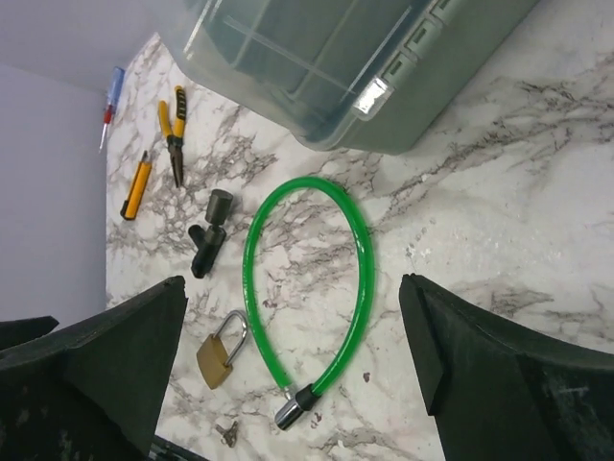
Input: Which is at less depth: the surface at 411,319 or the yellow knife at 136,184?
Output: surface at 411,319
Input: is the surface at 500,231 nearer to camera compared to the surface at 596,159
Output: no
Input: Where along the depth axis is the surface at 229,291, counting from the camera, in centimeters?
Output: 49.4
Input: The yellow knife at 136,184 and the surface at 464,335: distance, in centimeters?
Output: 69.1
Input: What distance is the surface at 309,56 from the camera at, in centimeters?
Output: 19.9
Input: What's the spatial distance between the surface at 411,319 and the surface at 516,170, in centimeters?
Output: 18.4
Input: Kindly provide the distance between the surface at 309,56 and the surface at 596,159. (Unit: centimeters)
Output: 19.4
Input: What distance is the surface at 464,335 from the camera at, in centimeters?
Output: 9.3
